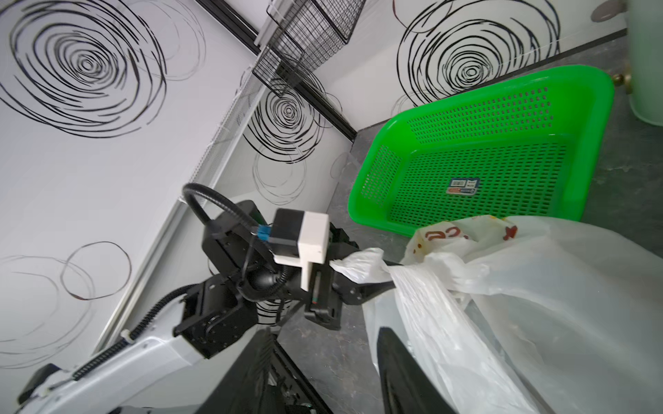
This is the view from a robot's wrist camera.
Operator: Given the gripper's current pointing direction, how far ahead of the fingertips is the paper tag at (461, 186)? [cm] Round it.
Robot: 35 centimetres
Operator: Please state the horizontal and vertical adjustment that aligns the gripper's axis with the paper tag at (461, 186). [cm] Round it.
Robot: 26 centimetres to the right and 8 centimetres down
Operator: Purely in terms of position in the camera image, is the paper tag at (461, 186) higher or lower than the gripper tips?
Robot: higher
